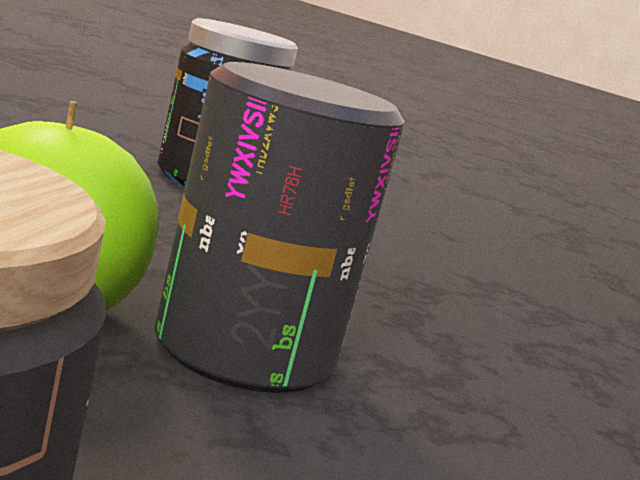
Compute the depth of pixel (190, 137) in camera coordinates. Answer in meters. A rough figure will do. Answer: 0.59
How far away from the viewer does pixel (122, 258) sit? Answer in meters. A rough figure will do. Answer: 0.34
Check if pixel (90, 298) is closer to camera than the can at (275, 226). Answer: Yes.
